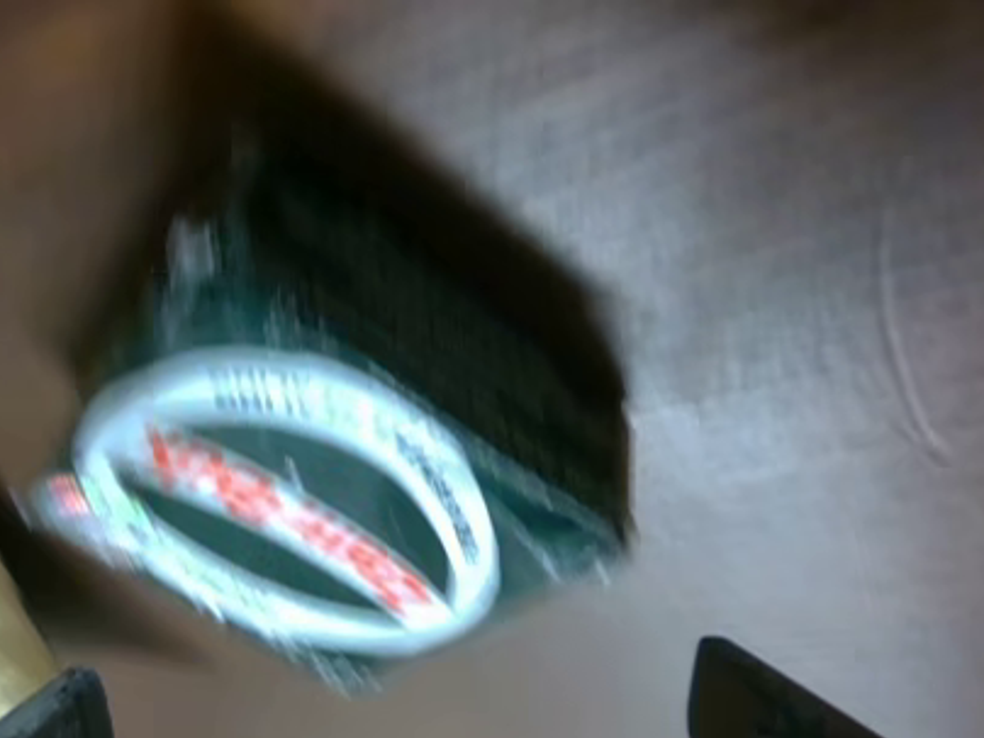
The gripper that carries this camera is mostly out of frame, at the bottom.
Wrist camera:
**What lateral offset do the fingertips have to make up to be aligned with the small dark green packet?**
0.004 m to the left

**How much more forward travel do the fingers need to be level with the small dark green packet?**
about 0.012 m

